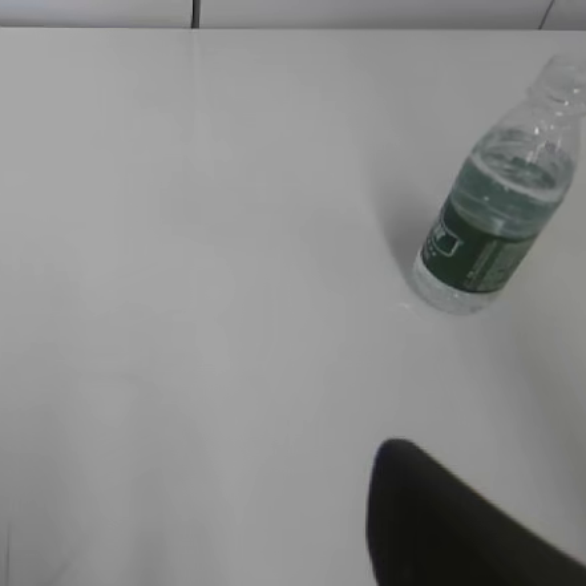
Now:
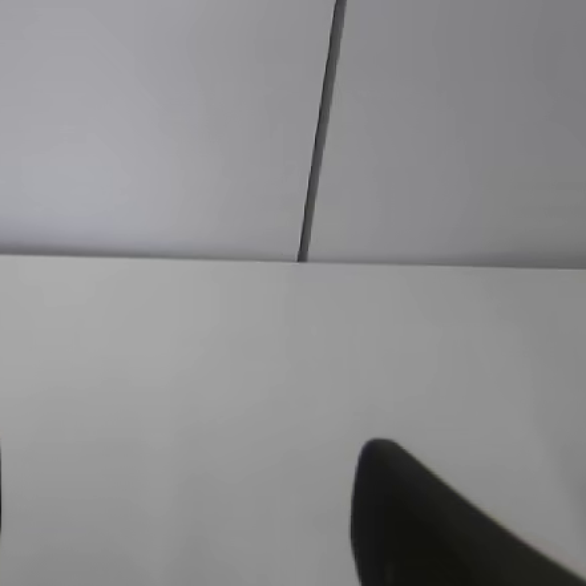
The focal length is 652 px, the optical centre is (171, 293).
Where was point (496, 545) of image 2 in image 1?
on the gripper
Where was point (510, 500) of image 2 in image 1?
[339, 196]
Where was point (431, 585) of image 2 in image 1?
on the gripper
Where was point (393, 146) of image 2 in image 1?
out of view
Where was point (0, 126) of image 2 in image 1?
out of view
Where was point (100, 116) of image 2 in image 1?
out of view
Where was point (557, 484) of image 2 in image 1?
[373, 185]
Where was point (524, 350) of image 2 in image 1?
[371, 98]
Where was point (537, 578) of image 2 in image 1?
on the gripper
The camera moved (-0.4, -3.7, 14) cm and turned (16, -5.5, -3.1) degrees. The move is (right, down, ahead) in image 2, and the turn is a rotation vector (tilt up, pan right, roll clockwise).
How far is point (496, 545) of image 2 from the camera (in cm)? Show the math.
Same point in image 1: it moves with the camera, so can't triangulate
Depth ≈ 8.4 cm
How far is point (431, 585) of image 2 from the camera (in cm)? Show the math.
Same point in image 1: it moves with the camera, so can't triangulate
Depth ≈ 8.9 cm
